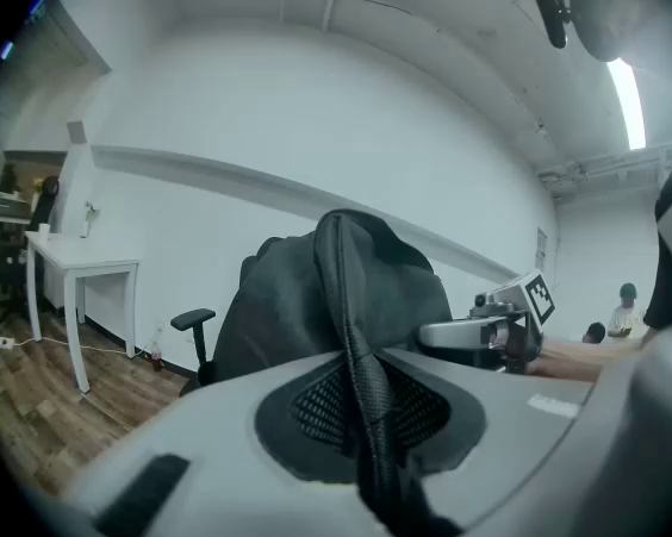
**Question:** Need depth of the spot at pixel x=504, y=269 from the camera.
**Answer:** 1.47 m

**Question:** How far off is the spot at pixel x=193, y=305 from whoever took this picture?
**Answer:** 1.05 m

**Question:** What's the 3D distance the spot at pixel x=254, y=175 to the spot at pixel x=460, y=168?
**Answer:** 1.67 m

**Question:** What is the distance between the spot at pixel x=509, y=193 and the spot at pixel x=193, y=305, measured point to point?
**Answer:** 3.12 m

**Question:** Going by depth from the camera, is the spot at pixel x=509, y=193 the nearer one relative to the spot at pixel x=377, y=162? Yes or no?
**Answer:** No

